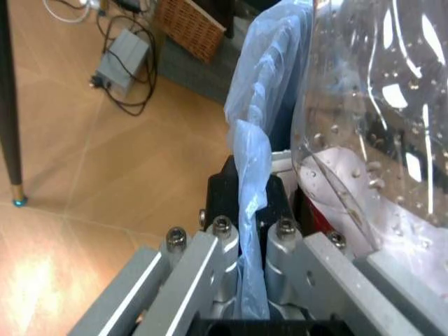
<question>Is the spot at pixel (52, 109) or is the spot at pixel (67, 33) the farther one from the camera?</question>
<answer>The spot at pixel (67, 33)</answer>
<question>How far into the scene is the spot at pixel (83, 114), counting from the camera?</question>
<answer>89.6 cm</answer>
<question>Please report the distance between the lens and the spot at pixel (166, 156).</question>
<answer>98.9 cm</answer>
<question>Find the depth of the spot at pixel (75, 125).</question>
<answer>86.7 cm</answer>
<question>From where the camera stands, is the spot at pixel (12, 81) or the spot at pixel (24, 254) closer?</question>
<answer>The spot at pixel (12, 81)</answer>
